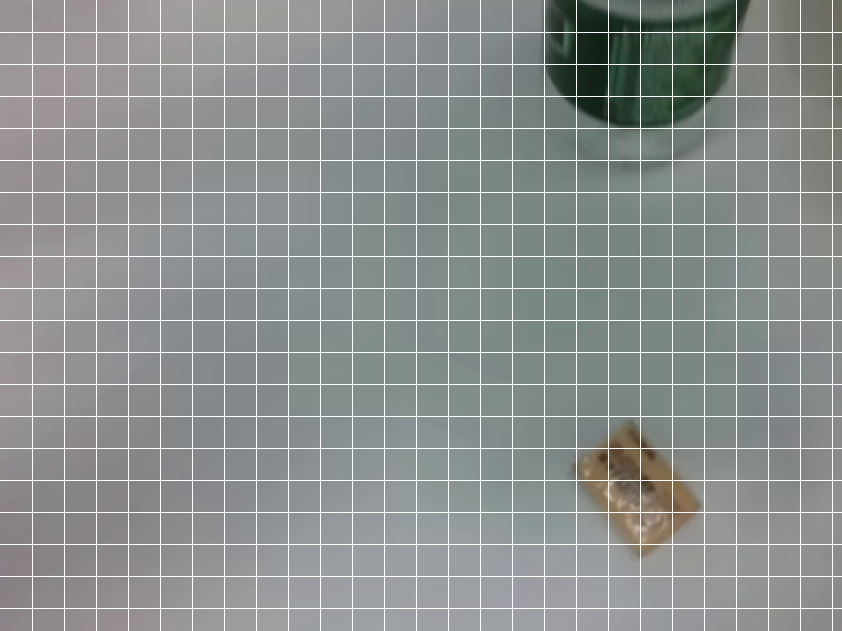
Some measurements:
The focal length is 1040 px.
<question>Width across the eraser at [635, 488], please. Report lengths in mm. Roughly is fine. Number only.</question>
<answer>31</answer>
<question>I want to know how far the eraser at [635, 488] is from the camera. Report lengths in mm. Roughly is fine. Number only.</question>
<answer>293</answer>
